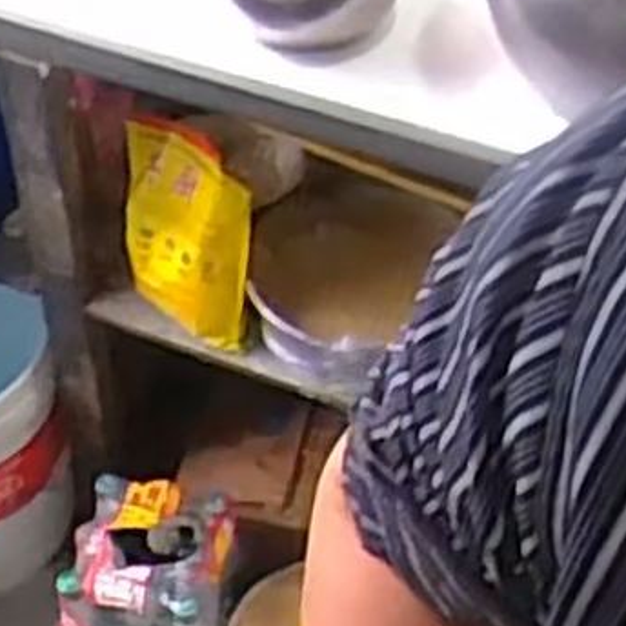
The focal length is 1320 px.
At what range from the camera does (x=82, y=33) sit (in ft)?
3.718

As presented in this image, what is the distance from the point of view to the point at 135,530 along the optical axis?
4.862ft

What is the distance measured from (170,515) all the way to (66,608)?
152 millimetres

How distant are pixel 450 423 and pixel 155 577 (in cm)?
112.4

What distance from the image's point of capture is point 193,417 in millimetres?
1605

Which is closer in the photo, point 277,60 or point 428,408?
point 428,408

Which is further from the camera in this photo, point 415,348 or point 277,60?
point 277,60

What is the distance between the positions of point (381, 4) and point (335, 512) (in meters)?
0.669

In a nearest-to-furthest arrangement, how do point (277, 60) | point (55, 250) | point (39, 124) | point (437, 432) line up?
1. point (437, 432)
2. point (277, 60)
3. point (39, 124)
4. point (55, 250)

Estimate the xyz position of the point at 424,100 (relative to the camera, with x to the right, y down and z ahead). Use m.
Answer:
(0.093, -0.176, 1.092)

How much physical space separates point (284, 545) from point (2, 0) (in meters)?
0.761

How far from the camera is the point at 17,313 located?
145.5cm

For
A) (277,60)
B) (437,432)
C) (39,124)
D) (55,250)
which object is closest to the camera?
(437,432)

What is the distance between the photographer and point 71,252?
4.465 feet

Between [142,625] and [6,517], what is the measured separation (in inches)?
10.27

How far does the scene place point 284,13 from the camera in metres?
1.052

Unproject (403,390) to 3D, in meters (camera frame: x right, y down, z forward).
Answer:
(0.028, 0.024, 0.409)

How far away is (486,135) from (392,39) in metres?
0.114

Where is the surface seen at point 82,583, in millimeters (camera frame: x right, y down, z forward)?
(-247, 290, 1432)

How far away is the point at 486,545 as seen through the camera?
348 millimetres

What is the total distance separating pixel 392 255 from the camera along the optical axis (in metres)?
1.411

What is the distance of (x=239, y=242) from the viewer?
128.6cm
